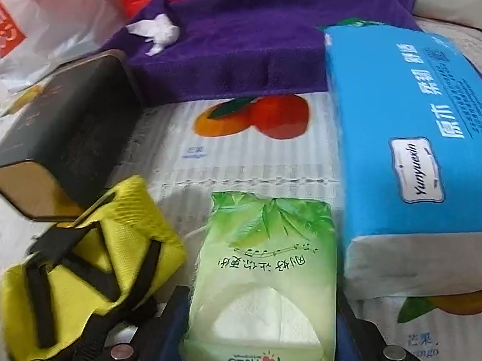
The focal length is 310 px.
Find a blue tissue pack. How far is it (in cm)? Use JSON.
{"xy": [449, 210], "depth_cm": 8.3}
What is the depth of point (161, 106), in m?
0.239
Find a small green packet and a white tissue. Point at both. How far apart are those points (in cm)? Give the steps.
Small green packet: pixel (261, 313), depth ≈ 9.6 cm
White tissue: pixel (159, 31), depth ≈ 30.5 cm
Difference across the image ≈ 27.9 cm
Depth difference = 30.5 - 9.6 = 20.9 cm
Distance = √(difference across the image² + depth difference²) = √(27.9² + 20.9²) = 34.9 cm
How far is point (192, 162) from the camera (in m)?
0.195
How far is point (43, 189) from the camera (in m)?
0.154
